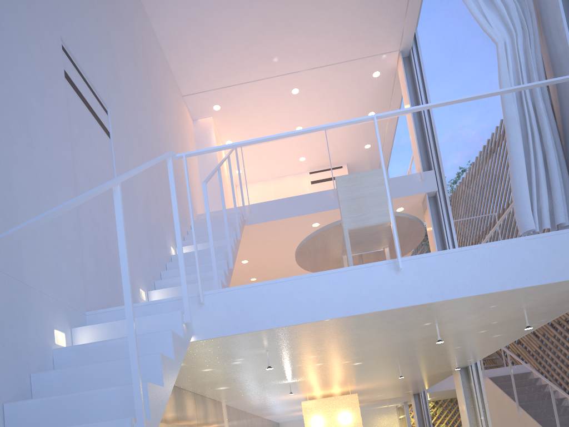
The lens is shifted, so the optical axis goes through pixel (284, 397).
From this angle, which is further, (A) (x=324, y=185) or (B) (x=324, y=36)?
(A) (x=324, y=185)

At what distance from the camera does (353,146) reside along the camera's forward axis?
4.61 metres

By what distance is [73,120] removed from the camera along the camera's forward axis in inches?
67.8

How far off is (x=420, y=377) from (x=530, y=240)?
2.18 metres

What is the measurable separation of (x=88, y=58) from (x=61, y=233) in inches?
39.1

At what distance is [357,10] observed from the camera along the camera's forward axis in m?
3.15

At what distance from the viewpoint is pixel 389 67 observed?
3.68m

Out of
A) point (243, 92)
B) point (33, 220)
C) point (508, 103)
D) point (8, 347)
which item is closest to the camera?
point (33, 220)

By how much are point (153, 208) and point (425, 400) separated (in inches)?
142

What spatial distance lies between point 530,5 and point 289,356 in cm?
155

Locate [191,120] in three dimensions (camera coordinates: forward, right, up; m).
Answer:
(3.89, -0.79, 2.36)

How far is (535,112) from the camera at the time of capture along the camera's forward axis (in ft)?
5.36

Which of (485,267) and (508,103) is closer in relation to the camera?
(485,267)

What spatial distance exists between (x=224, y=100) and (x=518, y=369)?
404 centimetres

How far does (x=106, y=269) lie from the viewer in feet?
5.97

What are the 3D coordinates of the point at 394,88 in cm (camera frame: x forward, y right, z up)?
(391, 94, 265)

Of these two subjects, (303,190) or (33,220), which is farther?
(303,190)

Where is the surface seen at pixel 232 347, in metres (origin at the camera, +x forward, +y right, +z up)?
(1.71, -0.19, 0.19)

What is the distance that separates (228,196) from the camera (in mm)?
4176

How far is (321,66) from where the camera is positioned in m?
3.59

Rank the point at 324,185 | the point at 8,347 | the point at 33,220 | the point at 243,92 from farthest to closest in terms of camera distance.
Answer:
the point at 324,185 → the point at 243,92 → the point at 8,347 → the point at 33,220

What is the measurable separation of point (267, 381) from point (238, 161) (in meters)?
1.90

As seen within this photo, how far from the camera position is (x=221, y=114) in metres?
3.94
